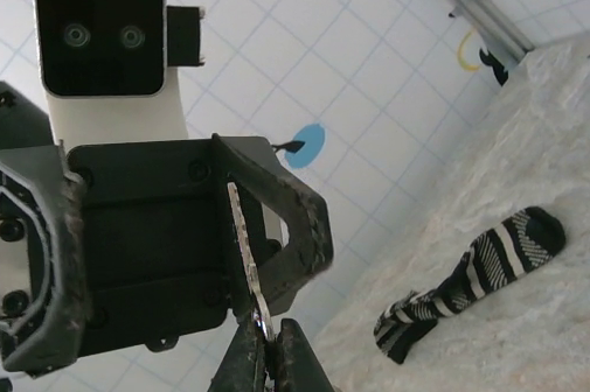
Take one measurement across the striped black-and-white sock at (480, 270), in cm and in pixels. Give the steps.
Real size ≈ 24.8 cm
Edges: (376, 342), (557, 219)
Size in pixels = √((557 − 376)² + (342 − 219)²) = 219 px
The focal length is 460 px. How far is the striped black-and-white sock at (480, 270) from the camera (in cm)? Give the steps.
Depth = focal length × real size ÷ size in pixels = 460 × 24.8 ÷ 219 = 52.1 cm
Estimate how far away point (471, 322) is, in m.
0.485
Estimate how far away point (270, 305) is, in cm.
12.9
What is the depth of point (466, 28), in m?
0.801
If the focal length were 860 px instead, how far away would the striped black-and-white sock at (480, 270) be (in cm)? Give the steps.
Depth = focal length × real size ÷ size in pixels = 860 × 24.8 ÷ 219 = 97.4 cm
